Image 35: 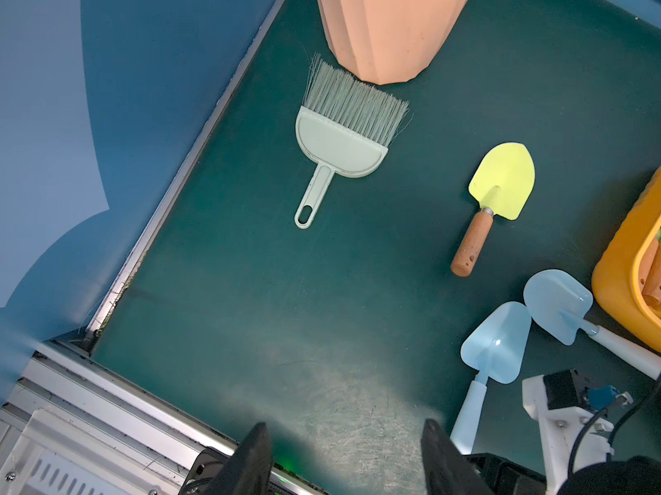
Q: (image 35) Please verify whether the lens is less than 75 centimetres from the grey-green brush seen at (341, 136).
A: Yes
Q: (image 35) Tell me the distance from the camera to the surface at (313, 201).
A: 34.6 centimetres.
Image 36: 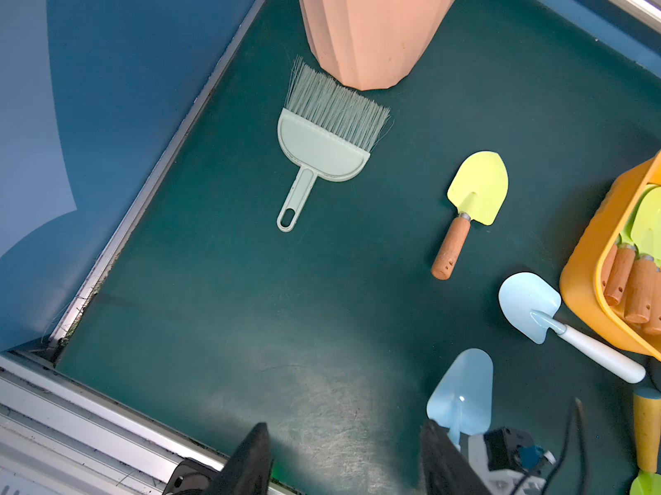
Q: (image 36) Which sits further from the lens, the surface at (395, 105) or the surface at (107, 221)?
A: Farther: the surface at (395, 105)
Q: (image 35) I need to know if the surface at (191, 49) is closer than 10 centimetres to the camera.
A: No
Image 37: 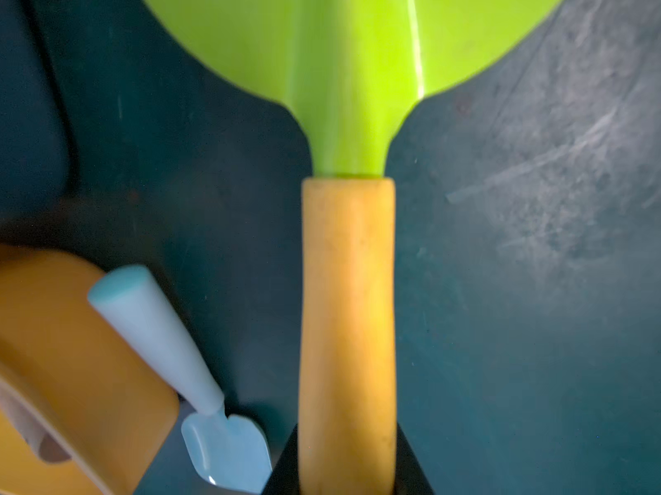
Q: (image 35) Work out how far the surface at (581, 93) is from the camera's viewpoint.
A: Around 36.3 centimetres.
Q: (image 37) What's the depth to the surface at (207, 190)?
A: Roughly 12.8 centimetres from the viewpoint.
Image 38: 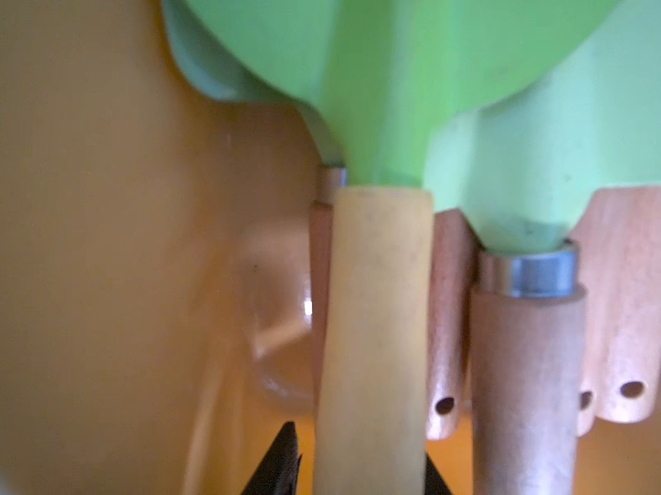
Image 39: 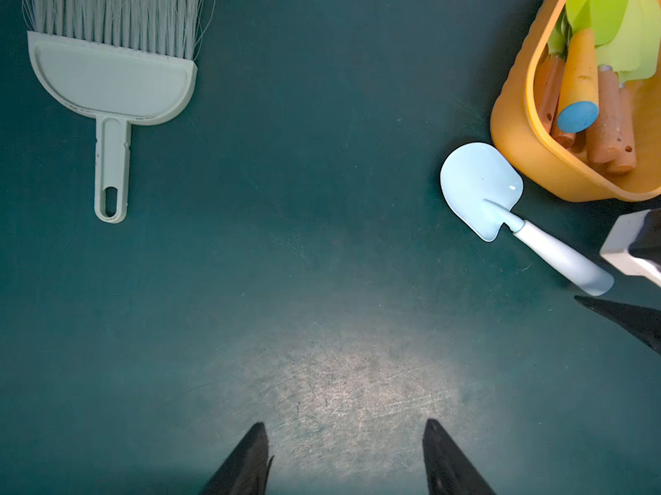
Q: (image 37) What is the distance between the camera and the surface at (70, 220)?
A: It's about 15.5 centimetres away.
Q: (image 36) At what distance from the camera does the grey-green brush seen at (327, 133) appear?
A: Close to 35.3 centimetres.
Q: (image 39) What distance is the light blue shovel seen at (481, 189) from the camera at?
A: Roughly 26.7 centimetres from the viewpoint.
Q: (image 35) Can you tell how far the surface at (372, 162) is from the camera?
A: I'd say 34.8 centimetres.
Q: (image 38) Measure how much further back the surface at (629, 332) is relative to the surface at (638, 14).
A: 2.6 centimetres farther.
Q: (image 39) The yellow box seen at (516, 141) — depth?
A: Looks like 24.3 centimetres.
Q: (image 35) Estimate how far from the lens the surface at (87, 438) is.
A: It's about 31.5 centimetres away.
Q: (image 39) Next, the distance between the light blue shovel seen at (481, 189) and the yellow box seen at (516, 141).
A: They're about 4.6 centimetres apart.
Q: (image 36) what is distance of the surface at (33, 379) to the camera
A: Around 30.8 centimetres.
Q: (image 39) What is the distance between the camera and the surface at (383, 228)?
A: Around 26.8 centimetres.
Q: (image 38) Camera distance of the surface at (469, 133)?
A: It's roughly 5.5 centimetres from the lens.
